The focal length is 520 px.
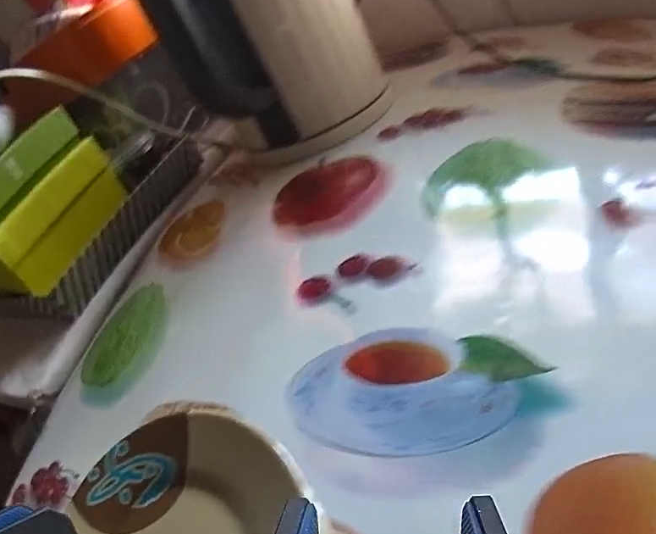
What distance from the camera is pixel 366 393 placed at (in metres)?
0.228

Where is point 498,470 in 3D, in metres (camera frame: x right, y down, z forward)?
(0.063, 0.074, 0.174)

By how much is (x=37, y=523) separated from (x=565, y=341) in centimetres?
20.8

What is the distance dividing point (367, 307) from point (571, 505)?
14.6cm

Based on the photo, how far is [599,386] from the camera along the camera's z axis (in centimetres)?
18.0

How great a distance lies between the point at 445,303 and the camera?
0.812ft

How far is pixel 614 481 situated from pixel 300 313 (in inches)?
7.30

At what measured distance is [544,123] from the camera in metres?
0.335

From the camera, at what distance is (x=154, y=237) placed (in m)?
0.492

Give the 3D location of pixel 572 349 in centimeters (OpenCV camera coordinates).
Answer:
(10.2, 3.2, 19.8)

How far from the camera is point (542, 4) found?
1.580 feet

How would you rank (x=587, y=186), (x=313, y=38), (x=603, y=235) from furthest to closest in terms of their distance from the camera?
(x=313, y=38) > (x=587, y=186) > (x=603, y=235)

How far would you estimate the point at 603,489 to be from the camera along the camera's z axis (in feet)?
0.493

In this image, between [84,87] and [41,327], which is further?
[84,87]

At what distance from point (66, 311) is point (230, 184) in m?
0.183

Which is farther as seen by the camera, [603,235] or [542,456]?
[603,235]

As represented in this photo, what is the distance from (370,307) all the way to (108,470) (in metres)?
0.154

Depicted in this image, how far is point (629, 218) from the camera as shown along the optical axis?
0.239 metres

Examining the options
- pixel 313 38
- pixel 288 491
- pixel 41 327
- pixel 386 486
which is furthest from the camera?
pixel 41 327

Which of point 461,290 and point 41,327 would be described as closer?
point 461,290

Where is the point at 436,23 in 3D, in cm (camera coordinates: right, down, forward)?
(11.3, -28.4, 54.2)

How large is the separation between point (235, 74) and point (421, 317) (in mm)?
243

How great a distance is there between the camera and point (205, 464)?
197mm
